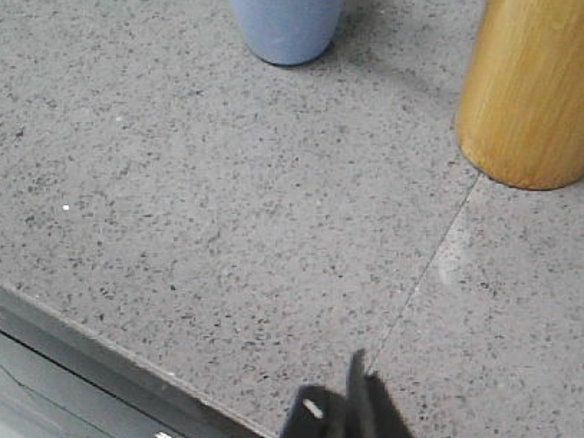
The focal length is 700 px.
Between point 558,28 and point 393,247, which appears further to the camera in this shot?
point 393,247

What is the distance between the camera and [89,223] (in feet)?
1.20

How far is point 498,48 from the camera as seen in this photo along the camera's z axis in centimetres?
32.1

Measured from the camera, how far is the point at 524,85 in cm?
32.0

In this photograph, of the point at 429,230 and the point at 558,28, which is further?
the point at 429,230

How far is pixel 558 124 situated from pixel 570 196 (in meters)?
0.05

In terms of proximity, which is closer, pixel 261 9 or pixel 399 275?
pixel 399 275

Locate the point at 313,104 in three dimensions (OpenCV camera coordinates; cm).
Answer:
(1.2, -6.6, 40.8)

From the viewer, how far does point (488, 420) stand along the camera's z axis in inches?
11.85

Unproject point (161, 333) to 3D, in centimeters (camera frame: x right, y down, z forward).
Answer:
(-6.0, 5.3, 32.9)

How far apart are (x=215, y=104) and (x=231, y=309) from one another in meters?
0.13

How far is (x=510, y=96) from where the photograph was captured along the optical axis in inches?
13.03

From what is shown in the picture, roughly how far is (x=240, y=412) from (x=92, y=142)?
17.6 centimetres

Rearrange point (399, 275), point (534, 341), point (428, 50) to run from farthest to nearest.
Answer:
point (428, 50) → point (399, 275) → point (534, 341)

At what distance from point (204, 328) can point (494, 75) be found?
18.0cm

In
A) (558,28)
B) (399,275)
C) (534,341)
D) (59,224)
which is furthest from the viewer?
(59,224)

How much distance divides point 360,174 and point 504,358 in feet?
0.40

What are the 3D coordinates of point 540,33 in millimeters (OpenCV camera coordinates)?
(104, -78, 296)

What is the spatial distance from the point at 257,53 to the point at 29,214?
0.518 ft

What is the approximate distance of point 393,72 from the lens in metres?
0.42

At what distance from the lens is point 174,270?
13.71 inches

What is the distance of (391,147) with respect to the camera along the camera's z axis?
389 millimetres

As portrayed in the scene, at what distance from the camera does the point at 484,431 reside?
11.74 inches
